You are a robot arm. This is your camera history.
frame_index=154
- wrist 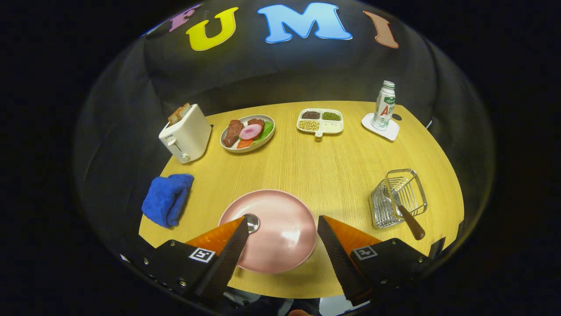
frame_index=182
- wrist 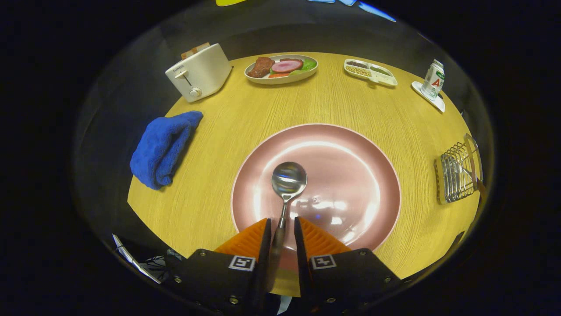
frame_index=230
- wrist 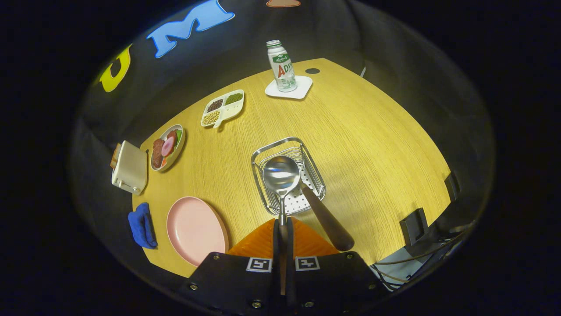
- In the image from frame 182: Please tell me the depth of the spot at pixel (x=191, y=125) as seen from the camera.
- Around 0.223 m.
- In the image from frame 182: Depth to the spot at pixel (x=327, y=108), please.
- It's about 0.237 m away.
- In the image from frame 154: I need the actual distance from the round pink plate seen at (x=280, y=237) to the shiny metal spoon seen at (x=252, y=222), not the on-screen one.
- About 0.069 m apart.
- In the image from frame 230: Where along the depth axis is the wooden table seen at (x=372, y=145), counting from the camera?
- Around 0.257 m.
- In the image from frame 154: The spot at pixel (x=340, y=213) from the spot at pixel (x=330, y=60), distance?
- Best guess: 0.651 m.
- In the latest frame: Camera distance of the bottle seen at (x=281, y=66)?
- The bottle seen at (x=281, y=66) sits about 0.297 m away.
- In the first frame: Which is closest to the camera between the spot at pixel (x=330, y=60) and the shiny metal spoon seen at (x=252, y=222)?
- The shiny metal spoon seen at (x=252, y=222) is closer to the camera.
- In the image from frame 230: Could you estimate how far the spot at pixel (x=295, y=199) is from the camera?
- Roughly 0.231 m.
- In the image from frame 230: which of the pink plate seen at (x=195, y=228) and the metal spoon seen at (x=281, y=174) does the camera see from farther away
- The pink plate, it's more distant.
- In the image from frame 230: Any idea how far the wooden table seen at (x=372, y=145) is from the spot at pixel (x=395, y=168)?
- About 0.078 m, straight-line.
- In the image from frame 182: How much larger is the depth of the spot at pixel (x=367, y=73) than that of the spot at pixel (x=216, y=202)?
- Looks like 0.092 m.
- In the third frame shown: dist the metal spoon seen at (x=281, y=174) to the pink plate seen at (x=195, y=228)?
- ~0.281 m
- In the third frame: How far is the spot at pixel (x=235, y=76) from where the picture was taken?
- Looks like 0.500 m.
